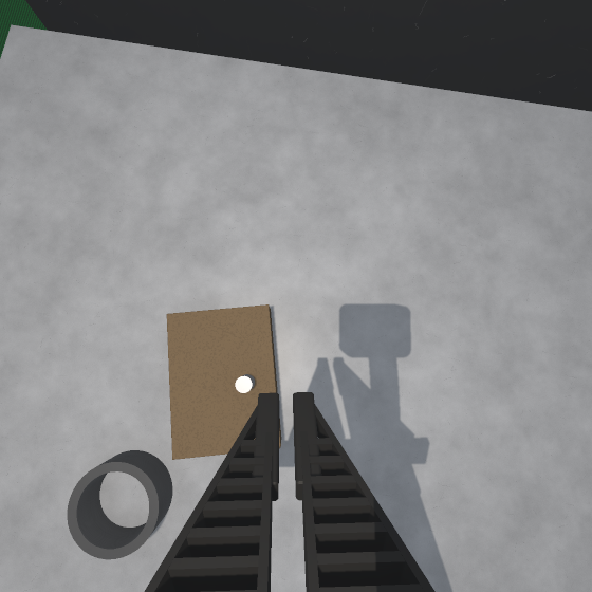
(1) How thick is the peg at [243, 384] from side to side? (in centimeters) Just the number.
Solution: 1.7
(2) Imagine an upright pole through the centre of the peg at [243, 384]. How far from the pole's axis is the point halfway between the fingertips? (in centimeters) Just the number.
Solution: 4.7
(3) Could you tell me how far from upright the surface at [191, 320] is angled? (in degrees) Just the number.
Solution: 90
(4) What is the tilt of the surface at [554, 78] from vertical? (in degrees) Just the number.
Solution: 0
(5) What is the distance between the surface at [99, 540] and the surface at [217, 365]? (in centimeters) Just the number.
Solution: 22.1
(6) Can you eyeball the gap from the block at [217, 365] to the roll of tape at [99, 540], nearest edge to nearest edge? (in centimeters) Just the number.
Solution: 3.0
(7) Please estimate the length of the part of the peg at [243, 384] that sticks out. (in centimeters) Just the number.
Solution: 3.2
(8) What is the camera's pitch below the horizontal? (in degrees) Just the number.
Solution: 81
